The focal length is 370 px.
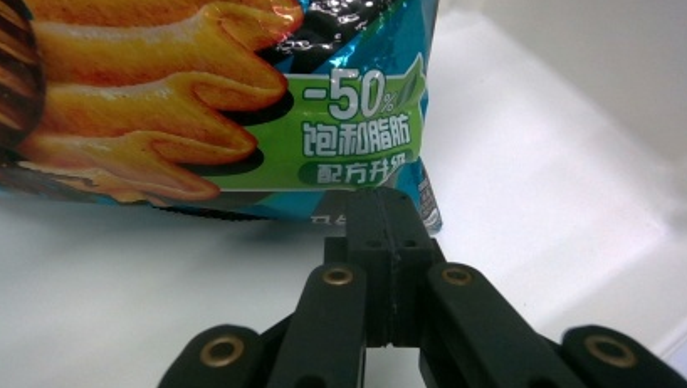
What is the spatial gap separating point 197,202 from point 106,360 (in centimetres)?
5.4

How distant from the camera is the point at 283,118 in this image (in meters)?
0.10

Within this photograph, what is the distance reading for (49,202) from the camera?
135mm

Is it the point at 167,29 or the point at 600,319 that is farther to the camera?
the point at 600,319

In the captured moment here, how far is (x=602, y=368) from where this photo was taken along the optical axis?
0.05 meters

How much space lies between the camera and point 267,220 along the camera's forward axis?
14.2 cm

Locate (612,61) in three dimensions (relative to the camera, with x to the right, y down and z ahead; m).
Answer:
(0.133, -0.066, 0.180)

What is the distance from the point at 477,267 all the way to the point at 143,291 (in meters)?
0.12

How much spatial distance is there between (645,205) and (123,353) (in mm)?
212

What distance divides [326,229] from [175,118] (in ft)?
0.20

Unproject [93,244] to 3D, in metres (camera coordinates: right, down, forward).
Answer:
(-0.089, 0.018, 0.129)

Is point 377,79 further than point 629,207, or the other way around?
point 629,207

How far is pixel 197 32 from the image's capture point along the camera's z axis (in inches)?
3.52

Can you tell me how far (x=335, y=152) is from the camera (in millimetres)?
112

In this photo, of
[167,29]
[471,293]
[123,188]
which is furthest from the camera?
[123,188]

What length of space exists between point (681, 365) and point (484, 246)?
0.07 m

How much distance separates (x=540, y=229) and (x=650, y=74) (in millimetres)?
95

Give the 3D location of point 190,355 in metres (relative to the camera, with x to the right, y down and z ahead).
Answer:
(-0.023, 0.024, 0.055)

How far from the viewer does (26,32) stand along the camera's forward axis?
0.274 feet

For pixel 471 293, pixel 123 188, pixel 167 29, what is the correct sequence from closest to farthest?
pixel 471 293, pixel 167 29, pixel 123 188

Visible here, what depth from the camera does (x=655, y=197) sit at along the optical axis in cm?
16.3

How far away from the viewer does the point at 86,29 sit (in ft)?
0.28

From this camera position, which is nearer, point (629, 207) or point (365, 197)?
point (365, 197)
